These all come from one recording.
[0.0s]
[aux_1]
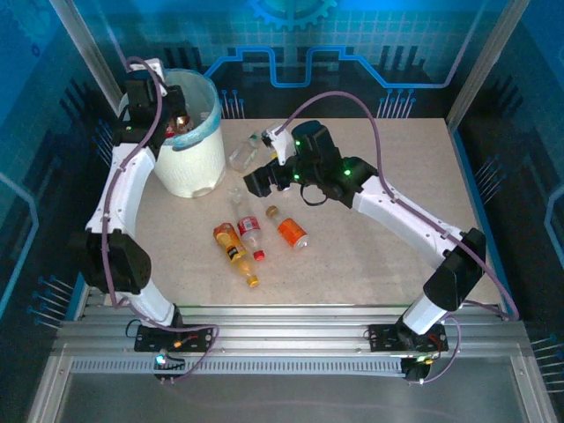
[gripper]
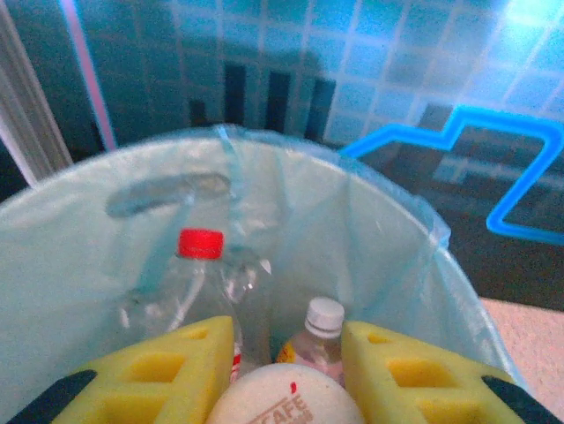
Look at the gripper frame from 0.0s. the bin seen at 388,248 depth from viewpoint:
211 mm
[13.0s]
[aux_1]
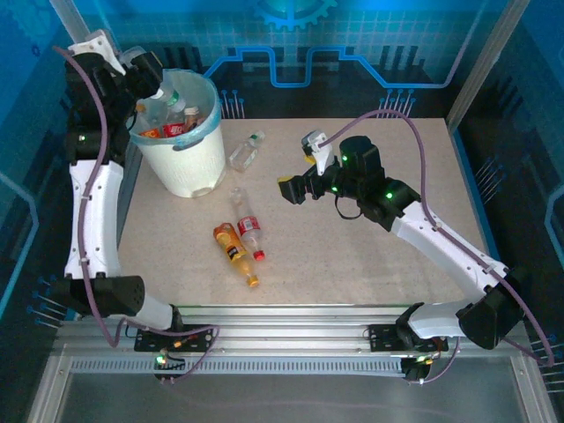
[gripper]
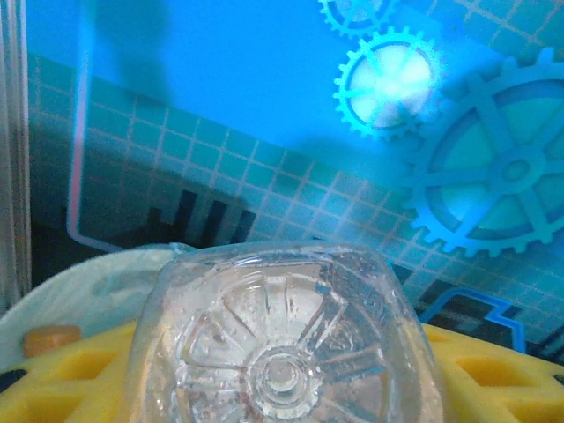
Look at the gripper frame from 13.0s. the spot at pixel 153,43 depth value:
364 mm
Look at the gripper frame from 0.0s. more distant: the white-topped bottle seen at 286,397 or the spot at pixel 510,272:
The spot at pixel 510,272
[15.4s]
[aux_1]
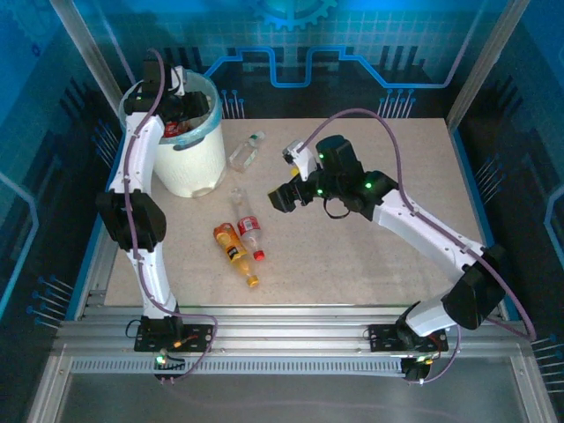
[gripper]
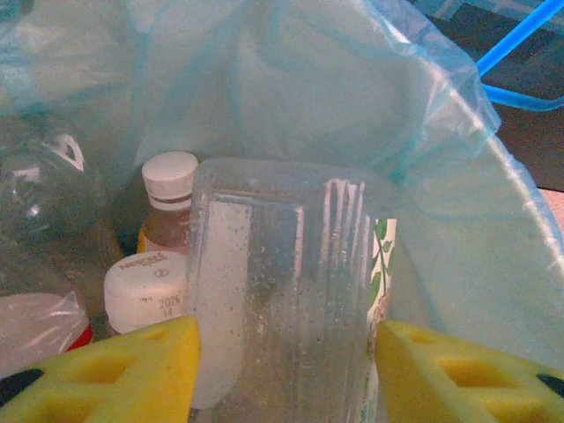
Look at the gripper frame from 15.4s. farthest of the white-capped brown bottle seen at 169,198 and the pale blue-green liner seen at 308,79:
The white-capped brown bottle
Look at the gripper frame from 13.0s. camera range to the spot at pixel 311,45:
363 mm
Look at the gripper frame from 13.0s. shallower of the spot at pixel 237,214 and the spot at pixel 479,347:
The spot at pixel 479,347
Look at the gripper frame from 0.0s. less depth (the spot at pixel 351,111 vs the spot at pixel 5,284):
The spot at pixel 5,284
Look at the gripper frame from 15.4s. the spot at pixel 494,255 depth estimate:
89 mm
